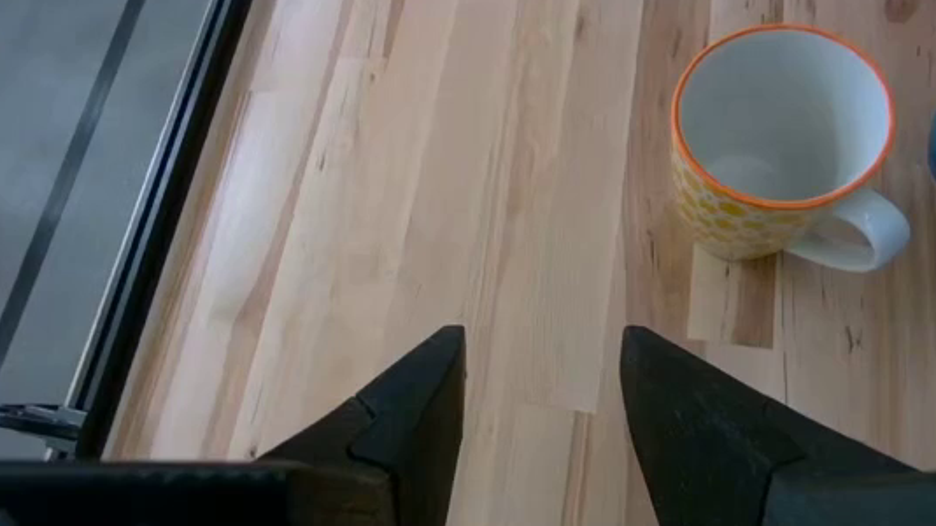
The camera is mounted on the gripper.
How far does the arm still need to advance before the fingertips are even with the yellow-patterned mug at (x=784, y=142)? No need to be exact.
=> 21 centimeters
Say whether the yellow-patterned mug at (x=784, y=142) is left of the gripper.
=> no
